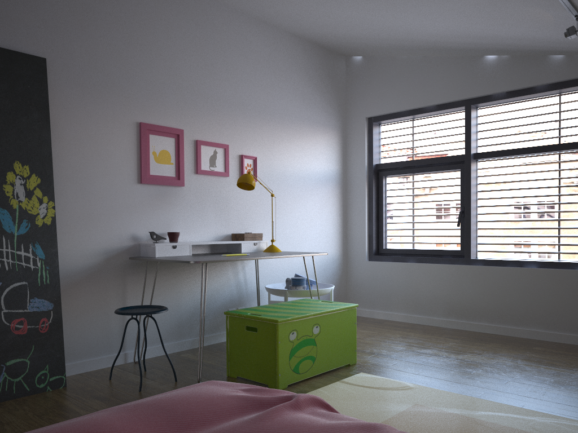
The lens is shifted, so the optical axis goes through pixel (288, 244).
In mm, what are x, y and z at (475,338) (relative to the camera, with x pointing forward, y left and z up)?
(4252, -1587, -806)

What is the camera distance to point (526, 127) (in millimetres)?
4381

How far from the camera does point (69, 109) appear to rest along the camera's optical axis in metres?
3.23

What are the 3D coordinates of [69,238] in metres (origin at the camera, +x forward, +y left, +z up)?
(3.24, 1.43, 0.04)

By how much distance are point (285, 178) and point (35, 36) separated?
2372mm

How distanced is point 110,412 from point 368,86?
4.64 metres

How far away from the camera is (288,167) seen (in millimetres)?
4785

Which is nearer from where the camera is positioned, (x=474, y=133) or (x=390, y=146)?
(x=474, y=133)

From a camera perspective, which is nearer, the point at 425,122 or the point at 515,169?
the point at 515,169

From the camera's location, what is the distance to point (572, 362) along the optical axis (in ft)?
11.4

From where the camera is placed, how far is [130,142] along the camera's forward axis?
356cm

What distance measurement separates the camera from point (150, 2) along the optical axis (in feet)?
12.0

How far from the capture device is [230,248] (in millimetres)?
4178

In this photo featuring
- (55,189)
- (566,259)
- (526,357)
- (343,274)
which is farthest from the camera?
(343,274)

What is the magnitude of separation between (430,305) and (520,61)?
2309mm

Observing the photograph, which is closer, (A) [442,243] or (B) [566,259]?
(B) [566,259]

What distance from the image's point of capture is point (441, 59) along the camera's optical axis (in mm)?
4711

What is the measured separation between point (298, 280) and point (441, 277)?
154cm

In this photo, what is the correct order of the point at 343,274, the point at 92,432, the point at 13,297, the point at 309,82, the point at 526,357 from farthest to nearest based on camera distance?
the point at 343,274
the point at 309,82
the point at 526,357
the point at 13,297
the point at 92,432

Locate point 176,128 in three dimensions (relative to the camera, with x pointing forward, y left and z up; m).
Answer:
(3.82, 0.86, 0.88)

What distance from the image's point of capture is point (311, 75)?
5029 millimetres

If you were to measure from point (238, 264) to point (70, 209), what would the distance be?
59.5 inches

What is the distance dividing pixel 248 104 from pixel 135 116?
1.14 metres
